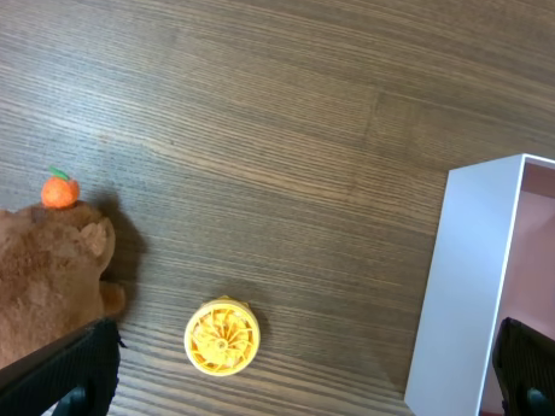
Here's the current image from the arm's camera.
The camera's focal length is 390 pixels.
Only counting the approach direction, the yellow disc near (221,329) is forward of the fingertip plane by 13.0 centimeters.
Measured sideways from the fingers, the position of the yellow disc near (221,329) is 6.0 centimeters left.
The brown plush near (23,291) is located 18.5 centimeters from the end effector's fingertips.
